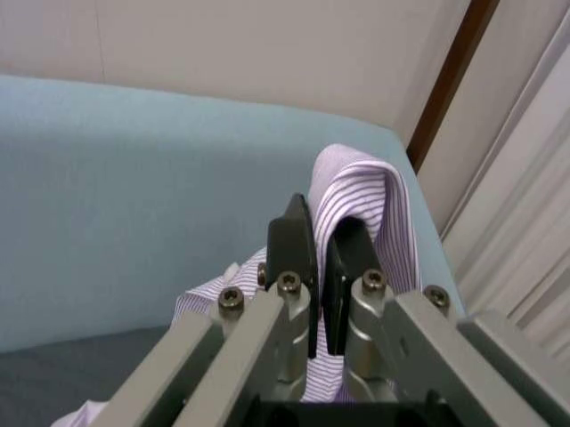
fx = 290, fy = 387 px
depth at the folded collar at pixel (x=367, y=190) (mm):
126
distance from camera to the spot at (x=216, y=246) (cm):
62.0
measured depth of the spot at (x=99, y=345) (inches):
23.7
